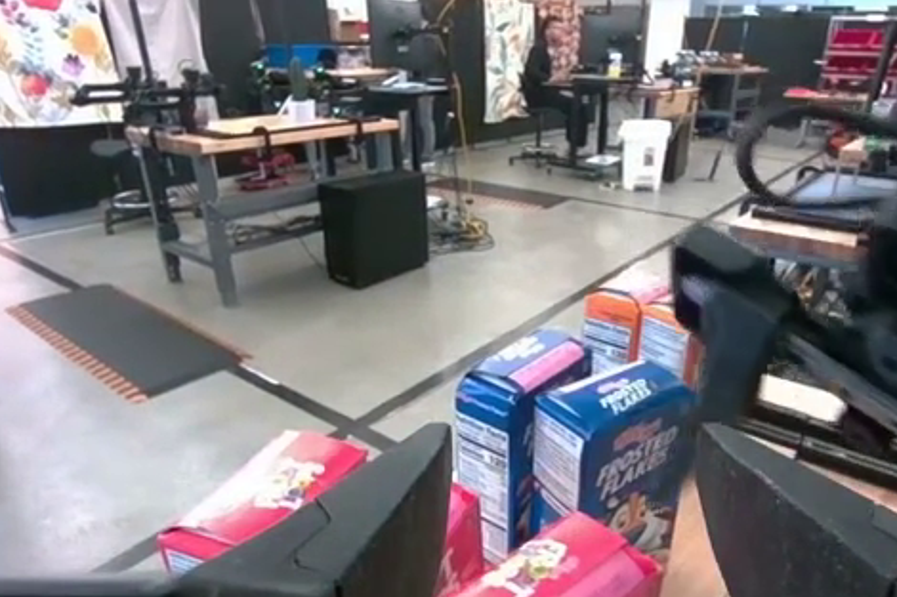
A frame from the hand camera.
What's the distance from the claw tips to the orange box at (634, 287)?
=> 33.6 centimetres.
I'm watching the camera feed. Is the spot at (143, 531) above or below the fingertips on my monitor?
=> Below.
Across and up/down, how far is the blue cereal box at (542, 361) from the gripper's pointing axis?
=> Left by 0.2 centimetres and down by 6.4 centimetres.
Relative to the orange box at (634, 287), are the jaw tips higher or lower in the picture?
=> Lower.
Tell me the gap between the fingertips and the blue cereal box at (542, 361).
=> 22.0 centimetres.
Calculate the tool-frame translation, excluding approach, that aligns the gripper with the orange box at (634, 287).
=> Right by 6.4 centimetres and down by 5.4 centimetres.
